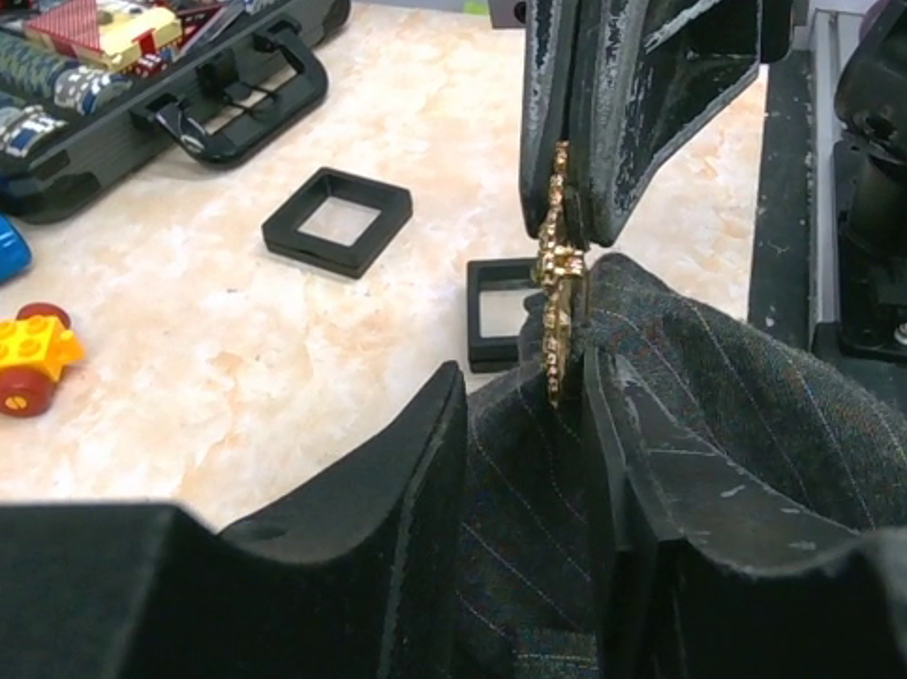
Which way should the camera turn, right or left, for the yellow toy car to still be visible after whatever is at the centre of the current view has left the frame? left
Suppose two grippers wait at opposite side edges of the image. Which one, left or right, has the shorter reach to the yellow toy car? left
